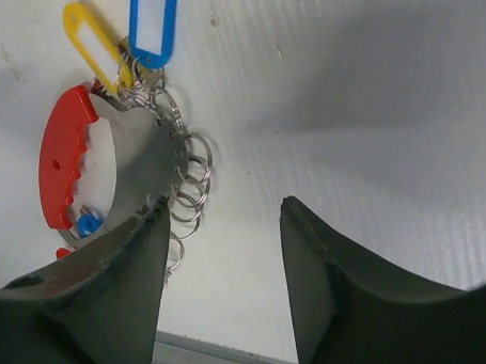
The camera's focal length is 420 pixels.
[request] To move the yellow-tagged key at pixel x=89, y=36 toward the middle of the image, do I slide it right or left?
[reply] right
[request] If one sentence says the yellow-tagged key at pixel x=89, y=36 is not left of centre and another says the yellow-tagged key at pixel x=89, y=36 is not right of centre, which sentence is wrong, the second or the first?
[reply] the first
